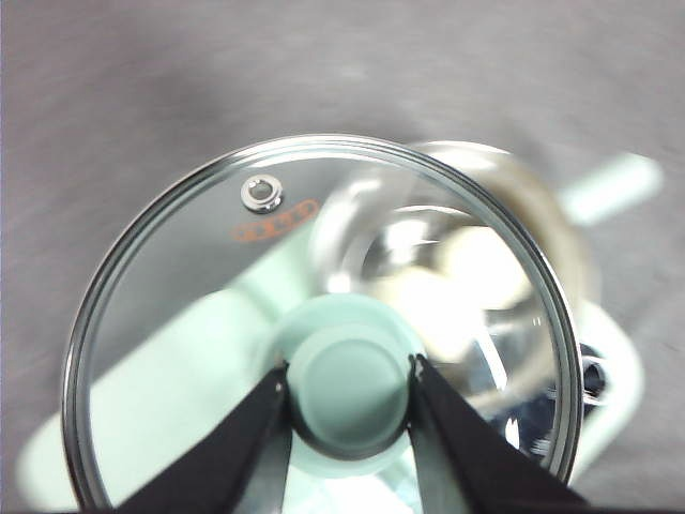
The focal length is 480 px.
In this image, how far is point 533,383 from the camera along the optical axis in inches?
6.47

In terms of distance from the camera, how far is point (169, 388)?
1.000 ft

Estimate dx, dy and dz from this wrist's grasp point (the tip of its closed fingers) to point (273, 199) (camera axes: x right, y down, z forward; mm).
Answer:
(-26, -49, 36)

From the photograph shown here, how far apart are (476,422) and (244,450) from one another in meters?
0.041

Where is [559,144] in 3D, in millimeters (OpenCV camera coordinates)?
(194, -106, 455)

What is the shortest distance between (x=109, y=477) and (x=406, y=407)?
10.19 inches

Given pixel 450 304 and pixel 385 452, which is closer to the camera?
pixel 385 452

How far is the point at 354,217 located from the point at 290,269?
0.102 feet

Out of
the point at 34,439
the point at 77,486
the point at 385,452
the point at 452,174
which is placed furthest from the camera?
the point at 34,439

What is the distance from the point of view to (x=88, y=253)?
39.6 centimetres

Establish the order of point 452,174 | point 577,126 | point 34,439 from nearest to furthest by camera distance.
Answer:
point 452,174 → point 34,439 → point 577,126

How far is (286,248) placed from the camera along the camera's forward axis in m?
0.187

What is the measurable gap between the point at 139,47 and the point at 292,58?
137 mm

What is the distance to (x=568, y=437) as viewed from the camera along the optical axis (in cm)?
15.3

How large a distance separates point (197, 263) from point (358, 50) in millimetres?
359

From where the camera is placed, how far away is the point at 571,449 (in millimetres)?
152

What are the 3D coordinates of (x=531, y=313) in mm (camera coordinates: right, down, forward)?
(61, 19, 165)

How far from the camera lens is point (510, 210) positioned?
0.535 ft

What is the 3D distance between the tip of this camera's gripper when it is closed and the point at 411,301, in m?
0.069

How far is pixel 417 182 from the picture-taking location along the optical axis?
0.171m

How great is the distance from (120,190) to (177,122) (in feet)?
0.249

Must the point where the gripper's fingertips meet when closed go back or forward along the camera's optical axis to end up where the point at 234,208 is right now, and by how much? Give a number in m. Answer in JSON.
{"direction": "forward", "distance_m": 0.036}

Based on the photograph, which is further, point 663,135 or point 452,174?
point 663,135

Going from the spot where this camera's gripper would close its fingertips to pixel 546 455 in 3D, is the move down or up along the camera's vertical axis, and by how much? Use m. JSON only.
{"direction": "down", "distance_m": 0.033}

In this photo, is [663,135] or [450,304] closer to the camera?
[450,304]

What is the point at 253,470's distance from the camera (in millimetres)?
87

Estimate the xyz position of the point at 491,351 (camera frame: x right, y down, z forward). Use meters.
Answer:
(0.050, 0.033, 0.172)
